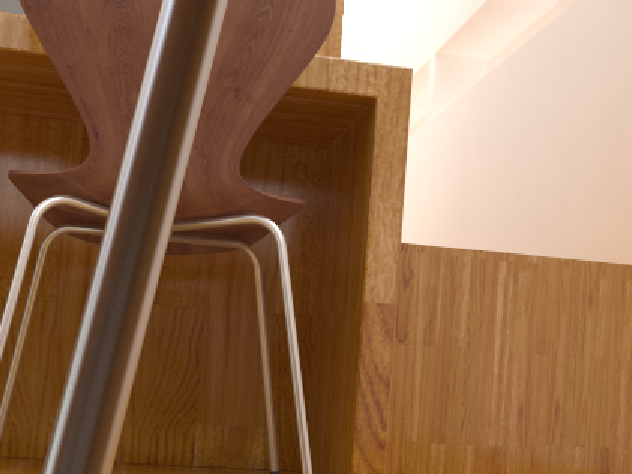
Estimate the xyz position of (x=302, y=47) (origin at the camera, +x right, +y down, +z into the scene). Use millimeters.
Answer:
(-15, -239, 1733)

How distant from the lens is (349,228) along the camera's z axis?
2.05 meters

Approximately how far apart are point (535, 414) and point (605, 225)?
2.76ft

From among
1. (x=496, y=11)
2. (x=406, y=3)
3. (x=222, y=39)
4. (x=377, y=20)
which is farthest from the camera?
(x=377, y=20)

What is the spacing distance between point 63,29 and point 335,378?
0.67 metres

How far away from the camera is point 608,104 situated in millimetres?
3168

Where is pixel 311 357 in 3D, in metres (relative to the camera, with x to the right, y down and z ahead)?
(-0.01, 0.21, 2.31)

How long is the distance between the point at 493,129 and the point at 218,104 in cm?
258

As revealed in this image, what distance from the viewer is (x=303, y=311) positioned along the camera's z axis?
2314 millimetres

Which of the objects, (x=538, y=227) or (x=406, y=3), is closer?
(x=538, y=227)

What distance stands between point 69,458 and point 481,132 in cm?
416

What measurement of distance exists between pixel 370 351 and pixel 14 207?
72cm

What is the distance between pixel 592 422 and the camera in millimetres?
2411

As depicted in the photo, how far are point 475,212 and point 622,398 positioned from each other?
194cm

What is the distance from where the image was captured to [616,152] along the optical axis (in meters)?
3.08

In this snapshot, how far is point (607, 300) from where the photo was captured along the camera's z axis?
96.1 inches

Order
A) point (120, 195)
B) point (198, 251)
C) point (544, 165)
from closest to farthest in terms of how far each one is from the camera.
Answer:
point (120, 195) → point (198, 251) → point (544, 165)

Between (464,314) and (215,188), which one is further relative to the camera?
(464,314)

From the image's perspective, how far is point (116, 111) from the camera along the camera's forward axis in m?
1.70

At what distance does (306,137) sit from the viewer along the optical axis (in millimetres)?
2244

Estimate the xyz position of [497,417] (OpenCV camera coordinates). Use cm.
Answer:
(33, 33, 239)

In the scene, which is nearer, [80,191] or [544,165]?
[80,191]

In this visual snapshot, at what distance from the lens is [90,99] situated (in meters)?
1.70
